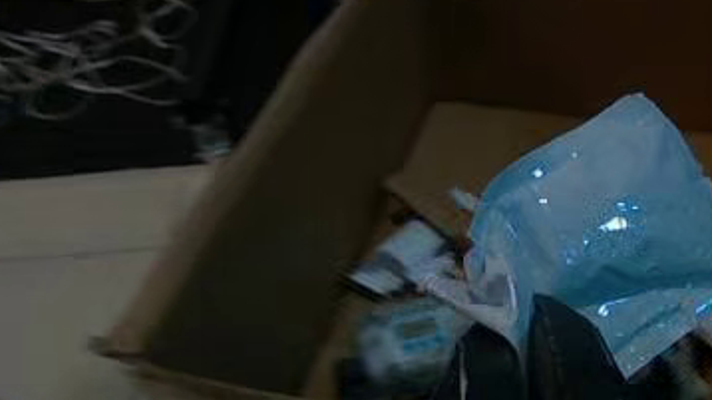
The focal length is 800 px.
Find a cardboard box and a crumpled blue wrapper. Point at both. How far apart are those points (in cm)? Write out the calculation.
Cardboard box: at (277, 174), depth ≈ 45.3 cm
Crumpled blue wrapper: at (617, 231), depth ≈ 12.6 cm
Offset across the image ≈ 13.0 cm
Depth offset = 45.3 - 12.6 = 32.7 cm
Distance = √(offset across the image² + depth offset²) = √(13.0² + 32.7²) = 35.2 cm
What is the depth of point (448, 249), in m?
0.587
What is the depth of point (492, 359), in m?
0.092
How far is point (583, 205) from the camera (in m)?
0.127
